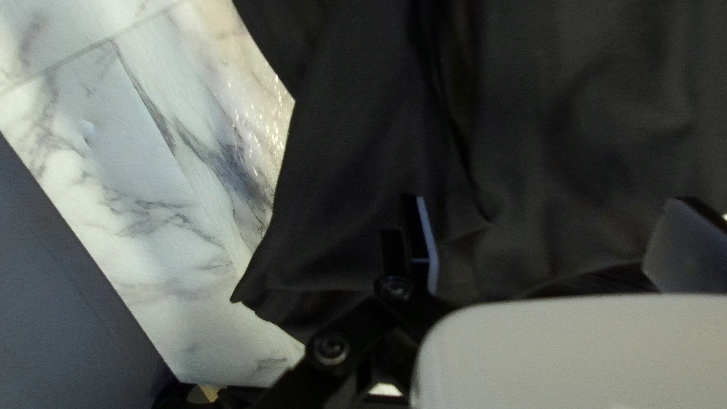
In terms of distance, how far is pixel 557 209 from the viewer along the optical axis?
185mm

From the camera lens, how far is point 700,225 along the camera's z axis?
0.124 meters

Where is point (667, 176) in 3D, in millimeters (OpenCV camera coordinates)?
(122, -15, 165)

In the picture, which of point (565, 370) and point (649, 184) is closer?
point (565, 370)

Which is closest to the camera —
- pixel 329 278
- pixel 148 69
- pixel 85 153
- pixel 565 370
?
pixel 565 370

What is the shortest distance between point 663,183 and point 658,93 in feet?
0.117

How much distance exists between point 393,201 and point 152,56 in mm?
169

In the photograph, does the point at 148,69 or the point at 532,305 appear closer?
the point at 532,305

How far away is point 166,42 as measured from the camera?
0.235m

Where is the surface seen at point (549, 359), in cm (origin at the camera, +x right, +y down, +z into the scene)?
(3.0, 2.4, 6.7)

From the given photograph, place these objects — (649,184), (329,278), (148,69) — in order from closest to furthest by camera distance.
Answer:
(649,184) → (329,278) → (148,69)

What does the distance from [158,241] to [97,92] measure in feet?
0.386

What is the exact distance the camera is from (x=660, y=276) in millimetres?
140

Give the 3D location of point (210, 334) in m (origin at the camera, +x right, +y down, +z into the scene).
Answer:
(-0.140, 0.108, 0.370)

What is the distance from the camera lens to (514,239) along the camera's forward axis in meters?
0.195

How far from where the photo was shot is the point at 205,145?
0.264 metres

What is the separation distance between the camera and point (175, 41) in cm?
23.3

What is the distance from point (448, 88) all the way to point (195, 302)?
11.10 inches

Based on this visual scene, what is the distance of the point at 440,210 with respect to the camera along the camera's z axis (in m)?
0.203

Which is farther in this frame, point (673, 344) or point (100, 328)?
point (100, 328)

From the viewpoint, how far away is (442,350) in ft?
0.232

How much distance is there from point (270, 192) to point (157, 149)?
8.6cm

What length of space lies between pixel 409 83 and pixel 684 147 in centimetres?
11.4
